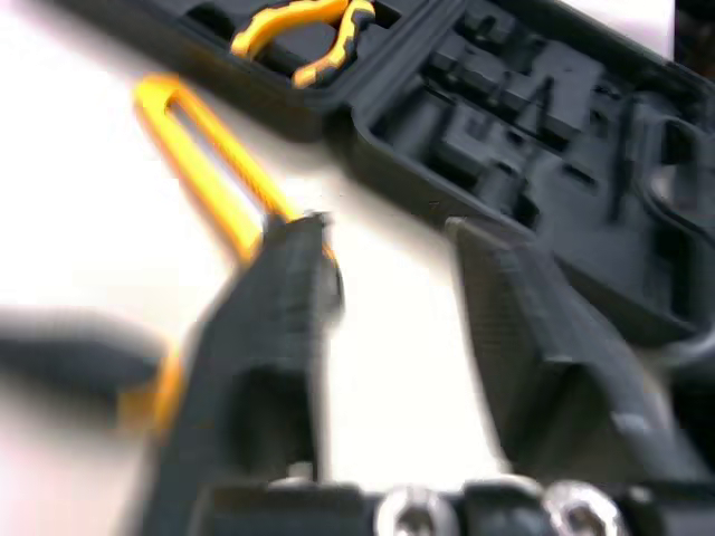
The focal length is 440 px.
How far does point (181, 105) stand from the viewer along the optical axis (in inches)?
8.03

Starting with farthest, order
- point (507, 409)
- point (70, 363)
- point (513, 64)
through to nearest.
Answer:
point (513, 64) > point (70, 363) > point (507, 409)

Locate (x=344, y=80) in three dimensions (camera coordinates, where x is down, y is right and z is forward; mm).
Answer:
(-87, -7, 205)

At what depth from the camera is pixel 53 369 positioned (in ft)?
0.412

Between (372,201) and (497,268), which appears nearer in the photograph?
(497,268)

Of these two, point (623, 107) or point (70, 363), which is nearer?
point (70, 363)

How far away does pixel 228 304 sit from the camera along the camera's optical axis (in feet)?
0.206

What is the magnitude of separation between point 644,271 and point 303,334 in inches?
7.88

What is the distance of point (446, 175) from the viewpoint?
205 mm

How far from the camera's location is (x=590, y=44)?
0.966 feet

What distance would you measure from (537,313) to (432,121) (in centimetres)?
18.4

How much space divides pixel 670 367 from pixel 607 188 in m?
0.097

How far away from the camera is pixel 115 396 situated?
0.125 meters

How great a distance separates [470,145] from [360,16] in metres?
0.100

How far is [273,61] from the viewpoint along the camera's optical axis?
0.210m

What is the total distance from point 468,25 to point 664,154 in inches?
5.55

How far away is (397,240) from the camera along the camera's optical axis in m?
0.199

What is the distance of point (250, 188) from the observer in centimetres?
18.4

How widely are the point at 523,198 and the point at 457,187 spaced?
34 millimetres

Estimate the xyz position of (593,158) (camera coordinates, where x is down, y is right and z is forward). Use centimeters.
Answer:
(-6.1, 13.2, 24.4)

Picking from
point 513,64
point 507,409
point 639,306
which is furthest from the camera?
point 513,64

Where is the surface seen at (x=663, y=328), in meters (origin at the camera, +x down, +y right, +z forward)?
(0.027, 0.130, 0.185)
